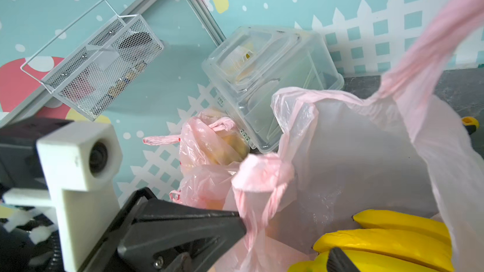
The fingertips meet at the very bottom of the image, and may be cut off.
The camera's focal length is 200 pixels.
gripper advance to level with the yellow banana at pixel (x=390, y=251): 8 cm
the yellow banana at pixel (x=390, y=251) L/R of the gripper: right
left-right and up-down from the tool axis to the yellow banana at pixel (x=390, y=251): 14 cm to the right, 8 cm down
